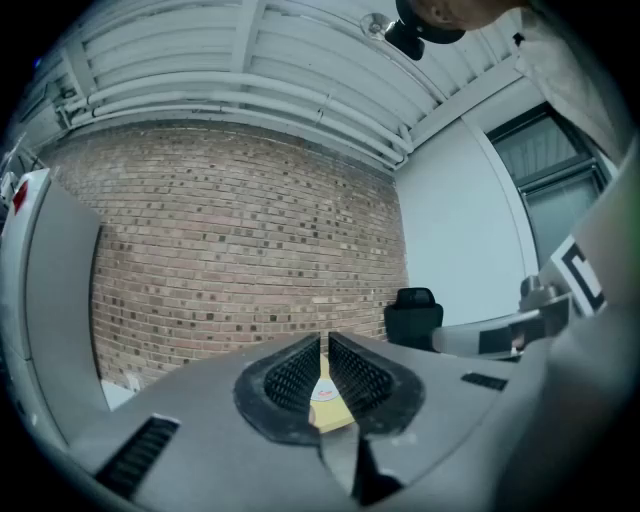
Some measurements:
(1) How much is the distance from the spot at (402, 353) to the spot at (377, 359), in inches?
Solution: 0.6 inches
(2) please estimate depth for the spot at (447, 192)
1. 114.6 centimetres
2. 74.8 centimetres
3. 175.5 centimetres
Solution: 1.
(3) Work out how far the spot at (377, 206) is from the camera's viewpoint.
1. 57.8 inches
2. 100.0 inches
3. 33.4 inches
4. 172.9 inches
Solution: 1.
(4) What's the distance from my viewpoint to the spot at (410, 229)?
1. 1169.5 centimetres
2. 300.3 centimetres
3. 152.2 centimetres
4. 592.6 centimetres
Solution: 3.
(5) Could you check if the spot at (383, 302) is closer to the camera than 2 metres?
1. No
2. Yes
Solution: 2.
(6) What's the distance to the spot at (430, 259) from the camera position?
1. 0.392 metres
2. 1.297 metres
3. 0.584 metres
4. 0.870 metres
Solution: 2.
